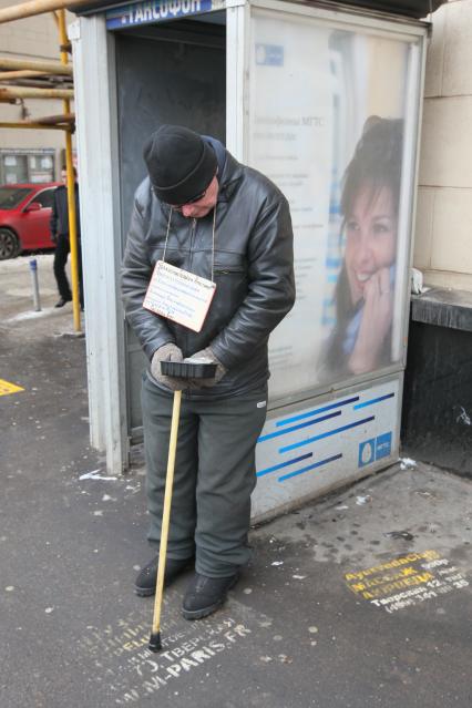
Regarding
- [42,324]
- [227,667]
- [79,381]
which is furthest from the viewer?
[42,324]

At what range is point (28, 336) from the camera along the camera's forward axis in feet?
25.9

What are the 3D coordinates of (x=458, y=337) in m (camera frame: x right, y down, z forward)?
(1.33, -0.10, 4.32)

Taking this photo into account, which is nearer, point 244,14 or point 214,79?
point 244,14

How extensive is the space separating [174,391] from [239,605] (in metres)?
1.06

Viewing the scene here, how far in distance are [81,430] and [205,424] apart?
2428mm

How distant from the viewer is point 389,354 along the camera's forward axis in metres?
4.43

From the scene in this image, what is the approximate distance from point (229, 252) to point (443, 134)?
2156 millimetres

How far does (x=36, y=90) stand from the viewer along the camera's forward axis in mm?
5805

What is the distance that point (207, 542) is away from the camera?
10.5 ft

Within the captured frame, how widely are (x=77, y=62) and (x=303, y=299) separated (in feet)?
6.19

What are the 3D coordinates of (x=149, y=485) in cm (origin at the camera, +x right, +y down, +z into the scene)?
(-40, 60, 330)

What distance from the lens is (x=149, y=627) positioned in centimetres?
308

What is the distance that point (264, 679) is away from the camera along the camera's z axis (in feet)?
9.06

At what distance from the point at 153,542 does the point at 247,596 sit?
0.50 metres

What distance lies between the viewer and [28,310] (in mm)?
9148

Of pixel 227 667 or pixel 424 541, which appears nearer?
pixel 227 667

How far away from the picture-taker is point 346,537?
380 cm

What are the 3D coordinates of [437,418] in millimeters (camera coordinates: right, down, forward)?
(1267, 405, 4539)

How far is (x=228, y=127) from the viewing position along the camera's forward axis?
10.9ft

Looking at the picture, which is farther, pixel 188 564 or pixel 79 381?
pixel 79 381

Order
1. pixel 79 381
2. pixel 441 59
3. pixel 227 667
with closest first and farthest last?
pixel 227 667 → pixel 441 59 → pixel 79 381

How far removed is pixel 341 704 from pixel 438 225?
9.52ft
